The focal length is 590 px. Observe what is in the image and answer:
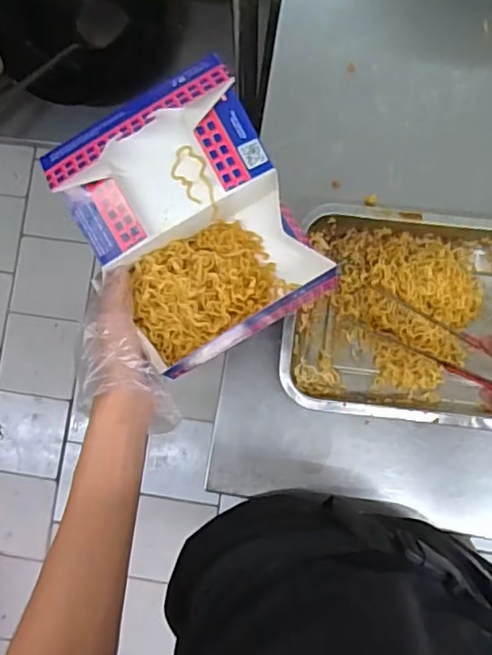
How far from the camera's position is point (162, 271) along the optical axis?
1.781 feet

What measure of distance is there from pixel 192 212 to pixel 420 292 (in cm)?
25.7

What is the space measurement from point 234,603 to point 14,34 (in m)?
1.40

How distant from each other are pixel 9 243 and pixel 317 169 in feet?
3.71

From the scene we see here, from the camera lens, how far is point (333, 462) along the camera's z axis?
632mm

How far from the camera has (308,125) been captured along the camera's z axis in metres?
0.69

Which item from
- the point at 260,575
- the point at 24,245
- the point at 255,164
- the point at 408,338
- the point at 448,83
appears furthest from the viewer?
the point at 24,245

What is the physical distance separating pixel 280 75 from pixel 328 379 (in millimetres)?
354

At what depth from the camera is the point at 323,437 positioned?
634 mm

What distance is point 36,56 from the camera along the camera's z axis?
1.42 meters

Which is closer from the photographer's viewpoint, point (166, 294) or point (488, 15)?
point (166, 294)

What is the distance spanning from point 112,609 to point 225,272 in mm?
297

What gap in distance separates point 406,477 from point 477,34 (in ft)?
1.67

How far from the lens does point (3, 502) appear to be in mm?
1512

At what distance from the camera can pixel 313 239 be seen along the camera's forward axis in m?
0.65

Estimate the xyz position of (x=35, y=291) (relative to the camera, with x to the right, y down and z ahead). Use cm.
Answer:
(-57.8, -9.8, 160.5)

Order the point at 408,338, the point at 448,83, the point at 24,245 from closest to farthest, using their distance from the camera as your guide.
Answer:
the point at 408,338 → the point at 448,83 → the point at 24,245

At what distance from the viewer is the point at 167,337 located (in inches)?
21.26

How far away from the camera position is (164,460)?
4.836 ft

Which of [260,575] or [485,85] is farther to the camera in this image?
[485,85]

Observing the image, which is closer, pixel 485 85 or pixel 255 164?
pixel 255 164

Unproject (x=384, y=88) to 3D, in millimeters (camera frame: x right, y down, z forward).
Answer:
(157, -271, 694)

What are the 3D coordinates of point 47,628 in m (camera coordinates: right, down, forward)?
(-0.144, 0.218, 0.410)
